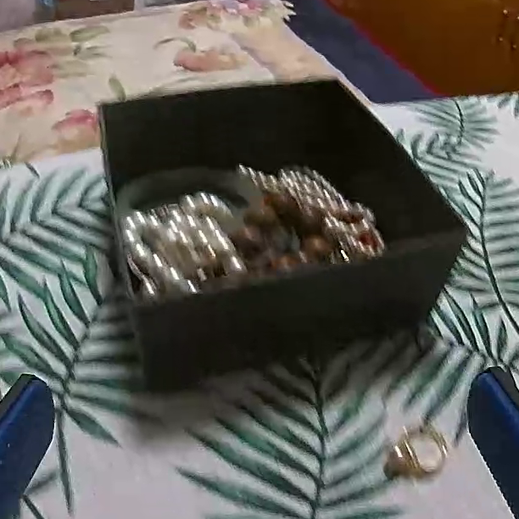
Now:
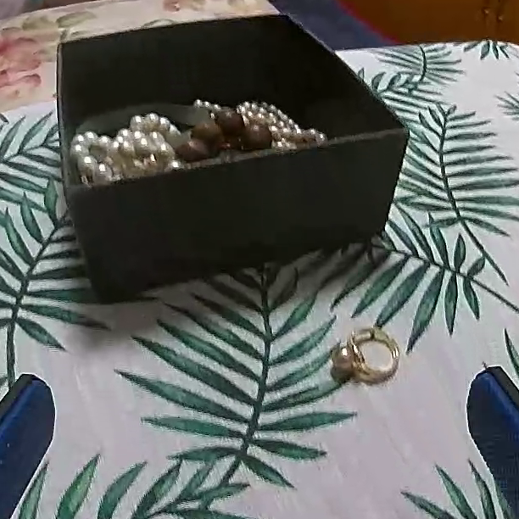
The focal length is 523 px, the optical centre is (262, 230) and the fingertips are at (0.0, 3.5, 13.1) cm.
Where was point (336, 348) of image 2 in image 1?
[388, 444]
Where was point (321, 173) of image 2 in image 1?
[379, 275]
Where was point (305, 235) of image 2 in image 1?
[357, 325]
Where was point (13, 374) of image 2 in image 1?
[67, 468]
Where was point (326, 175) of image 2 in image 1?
[385, 277]
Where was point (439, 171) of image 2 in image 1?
[480, 248]
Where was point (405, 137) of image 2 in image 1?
[464, 238]
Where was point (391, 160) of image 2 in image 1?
[446, 261]
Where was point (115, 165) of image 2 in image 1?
[170, 257]
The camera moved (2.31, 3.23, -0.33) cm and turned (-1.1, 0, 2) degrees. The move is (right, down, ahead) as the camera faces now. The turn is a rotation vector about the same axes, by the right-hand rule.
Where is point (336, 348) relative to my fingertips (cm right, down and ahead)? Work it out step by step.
Same point in image 1: (388, 444)
Lens distortion: too large to triangulate
Depth ≈ 18.6 cm
Right of the camera = (x − centre x) × depth ÷ focal length = (336 − 262) × 18.6 ÷ 523 = 2.6 cm
Down from the camera = (y − centre y) × depth ÷ focal length = (348 − 230) × 18.6 ÷ 523 = 4.2 cm
Offset = (right, down, depth) − fingertips = (2.6, 4.2, 18.6) − (0.0, 3.5, 13.1) = (2.6, 0.7, 5.5) cm
Between the fingers? no
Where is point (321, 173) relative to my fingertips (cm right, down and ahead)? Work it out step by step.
Same point in image 1: (379, 275)
Lens distortion: small
Without the rotation = (379, 275) rotated by (1.1, 0, -2) degrees = (380, 261)
Disparity in y = 261 − 173 = 88 px
Pixels from centre = 261 − 230 = 31 px
Depth = (focal length × move down − pixels from centre × move ahead) ÷ disparity = (523 × 3.23 − 31 × (-0.33)) ÷ 88 = (1689.29 − (-10.23)) ÷ 88 = 1699.52 ÷ 88 = 19.3 cm
Right of the camera = (x − centre x) × depth ÷ focal length = (321 − 262) × 19.3 ÷ 523 = 2.2 cm
Down from the camera = (y − centre y) × depth ÷ focal length = (173 − 230) × 19.3 ÷ 523 = -2.1 cm
Offset = (right, down, depth) − fingertips = (2.2, -2.1, 19.3) − (0.0, 3.5, 13.1) = (2.2, -5.6, 6.2) cm
Between the fingers? no
